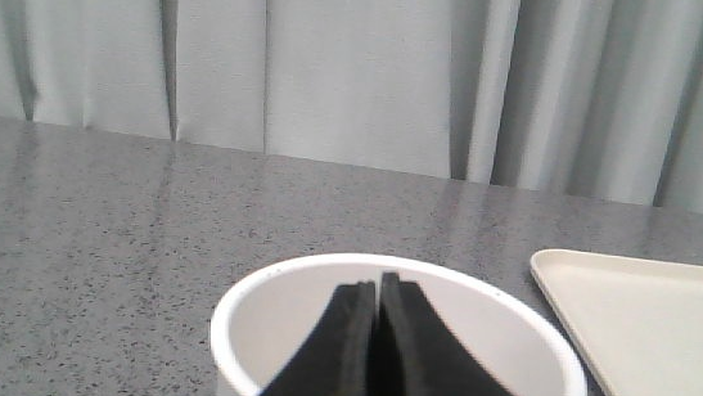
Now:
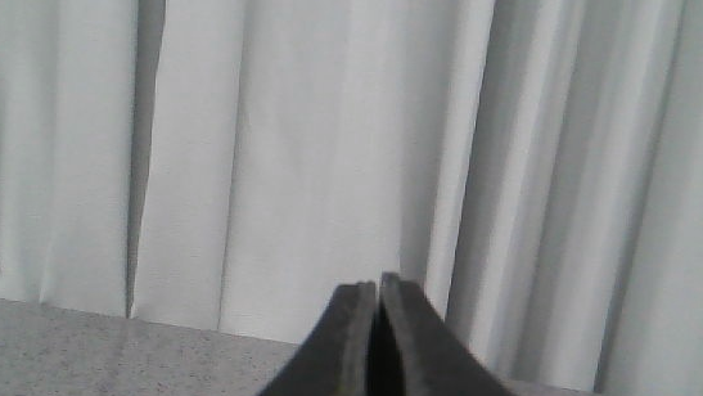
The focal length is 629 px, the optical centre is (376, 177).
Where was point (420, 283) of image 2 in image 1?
[471, 100]
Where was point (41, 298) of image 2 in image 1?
[85, 122]
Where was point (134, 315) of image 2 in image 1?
[179, 136]
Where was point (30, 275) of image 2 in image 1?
[71, 100]
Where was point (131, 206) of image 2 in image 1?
[164, 24]
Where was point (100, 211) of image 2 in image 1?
[133, 29]
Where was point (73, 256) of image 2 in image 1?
[111, 78]
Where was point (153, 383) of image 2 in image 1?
[204, 193]
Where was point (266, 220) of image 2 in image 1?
[306, 37]
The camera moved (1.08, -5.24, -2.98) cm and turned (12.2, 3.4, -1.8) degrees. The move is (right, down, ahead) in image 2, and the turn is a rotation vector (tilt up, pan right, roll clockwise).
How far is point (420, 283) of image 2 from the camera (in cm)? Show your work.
Match in image 1: (471, 100)
Lens distortion: small
Without the rotation = (471, 100) rotated by (-12.2, -3.4, 1.8) degrees = (433, 237)
Disparity in y = 237 - 283 = -46 px
Pixels from centre = 237 - 177 = 60 px
Depth = (focal length * move down - pixels from centre * move ahead) / disparity = (629 * (-5.24) - 60 * (-2.98)) / (-46) = (-3295.96 - (-178.8)) / (-46) = -3117.16 / (-46) = 67.8 cm
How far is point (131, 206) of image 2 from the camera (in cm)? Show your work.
Match in image 1: (164, 24)
Lens distortion: small
Without the rotation = (164, 24) rotated by (-12.2, -3.4, 1.8) degrees = (131, 152)
Disparity in y = 152 - 206 = -54 px
Pixels from centre = 152 - 177 = -25 px
Depth = (focal length * move down - pixels from centre * move ahead) / disparity = (629 * (-5.24) - (-25) * (-2.98)) / (-54) = (-3295.96 - 74.5) / (-54) = -3370.46 / (-54) = 62.4 cm
